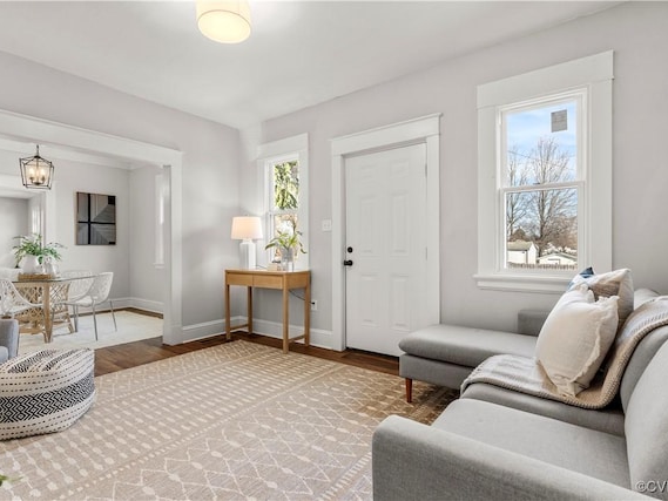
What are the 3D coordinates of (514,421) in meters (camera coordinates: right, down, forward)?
(0.64, 0.60, 1.31)

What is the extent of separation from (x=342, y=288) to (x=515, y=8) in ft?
8.52

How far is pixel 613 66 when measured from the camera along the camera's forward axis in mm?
2362

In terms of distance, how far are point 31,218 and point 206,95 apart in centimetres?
485

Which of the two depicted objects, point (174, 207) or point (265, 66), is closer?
point (265, 66)

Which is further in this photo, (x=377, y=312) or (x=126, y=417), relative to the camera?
(x=377, y=312)

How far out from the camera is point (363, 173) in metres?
3.59

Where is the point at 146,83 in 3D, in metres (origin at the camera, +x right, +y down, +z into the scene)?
(-1.73, -1.54, 3.41)

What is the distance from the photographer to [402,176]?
3355 millimetres

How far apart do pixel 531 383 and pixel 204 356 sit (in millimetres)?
2903

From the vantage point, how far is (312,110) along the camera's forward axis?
12.8 ft

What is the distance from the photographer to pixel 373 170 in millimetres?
3524

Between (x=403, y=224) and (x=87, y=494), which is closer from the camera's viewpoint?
(x=87, y=494)

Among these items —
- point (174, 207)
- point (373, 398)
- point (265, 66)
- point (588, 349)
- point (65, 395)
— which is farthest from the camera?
point (174, 207)

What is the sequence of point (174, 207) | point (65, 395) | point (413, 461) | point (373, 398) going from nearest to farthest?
point (413, 461)
point (65, 395)
point (373, 398)
point (174, 207)

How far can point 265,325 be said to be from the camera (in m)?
4.39

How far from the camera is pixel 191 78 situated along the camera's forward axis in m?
3.31

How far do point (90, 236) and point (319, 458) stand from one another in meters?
5.66

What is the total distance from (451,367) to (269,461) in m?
1.16

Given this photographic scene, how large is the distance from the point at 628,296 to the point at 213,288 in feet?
12.9

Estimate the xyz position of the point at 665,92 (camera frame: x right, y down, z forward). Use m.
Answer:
(1.98, -0.95, 2.22)

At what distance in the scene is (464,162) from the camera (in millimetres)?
2953

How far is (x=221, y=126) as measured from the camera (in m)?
4.44
